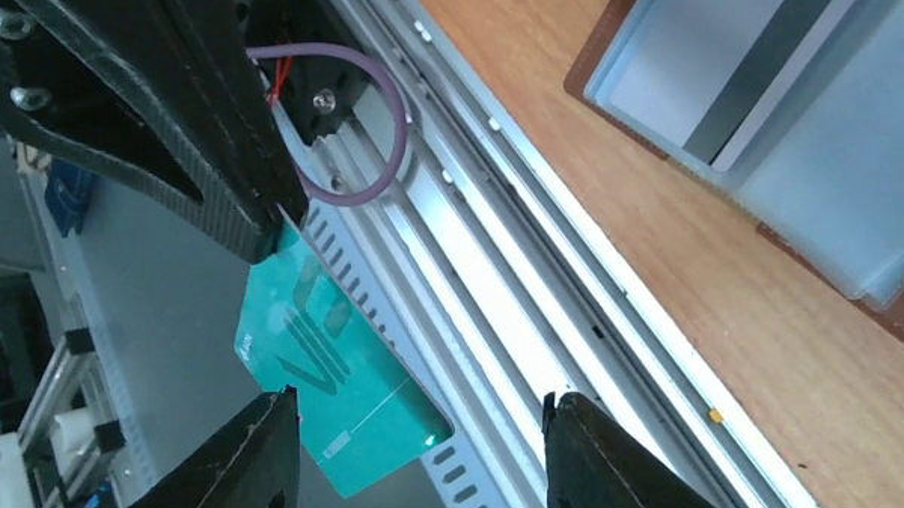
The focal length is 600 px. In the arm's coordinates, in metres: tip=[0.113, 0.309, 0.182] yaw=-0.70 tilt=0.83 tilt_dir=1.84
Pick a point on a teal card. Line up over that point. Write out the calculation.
Teal card: pixel (369, 419)
Spot straight below the gripper: (728, 292)
Gap right in the image ≈ -0.026 m
Gap up in the image ≈ -0.010 m
Image right, in the arm's axes = (cos(yaw), sin(yaw)) = (cos(-0.70), sin(-0.70)) = (0.765, -0.644)
Image up, in the arm's axes = (-sin(yaw), cos(yaw)) = (0.644, 0.765)
Move = gap right · image right + gap up · image up = -0.026 · (0.765, -0.644) + (-0.010) · (0.644, 0.765) = (-0.026, 0.009) m
Target = tip + move = (0.113, 0.309) + (-0.026, 0.009) = (0.087, 0.318) m
Distance to move = √((-0.026)² + 0.009²) = 0.028 m
Lined up before moving (within 0.02 m)? 0.028 ≥ 0.02, so no
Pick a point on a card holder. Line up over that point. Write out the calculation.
Card holder: pixel (799, 143)
Spot straight below the gripper: (728, 292)
Gap right in the image ≈ 0.025 m
Gap up in the image ≈ 0.054 m
Image right, in the arm's axes = (cos(yaw), sin(yaw)) = (cos(-0.70), sin(-0.70)) = (0.765, -0.644)
Image up, in the arm's axes = (-sin(yaw), cos(yaw)) = (0.644, 0.765)
Move = gap right · image right + gap up · image up = 0.025 · (0.765, -0.644) + 0.054 · (0.644, 0.765) = (0.054, 0.025) m
Target = tip + move = (0.113, 0.309) + (0.054, 0.025) = (0.167, 0.334) m
Distance to move = √(0.054² + 0.025²) = 0.060 m
Lined up before moving (within 0.02 m)? 0.060 ≥ 0.02, so no
